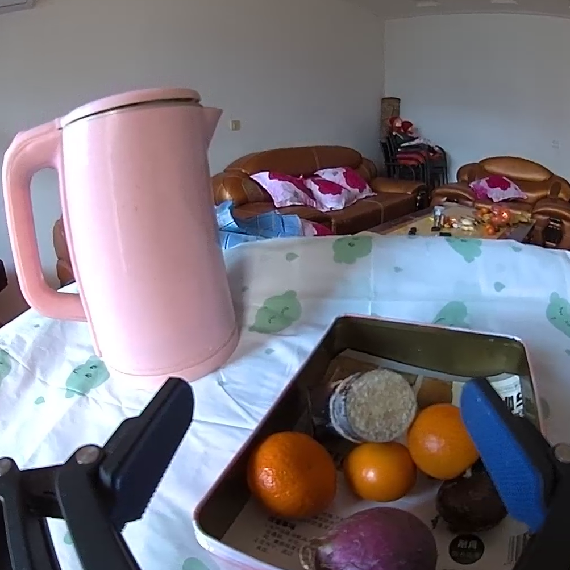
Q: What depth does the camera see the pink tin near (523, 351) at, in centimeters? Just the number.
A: 22.1
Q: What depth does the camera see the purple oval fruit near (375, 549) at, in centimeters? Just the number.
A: 9.8
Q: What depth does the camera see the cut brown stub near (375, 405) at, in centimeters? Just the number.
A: 16.2
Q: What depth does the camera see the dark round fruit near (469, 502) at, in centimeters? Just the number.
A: 13.4
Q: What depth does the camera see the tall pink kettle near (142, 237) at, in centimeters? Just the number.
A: 22.8
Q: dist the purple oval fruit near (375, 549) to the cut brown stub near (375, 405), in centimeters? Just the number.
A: 7.4
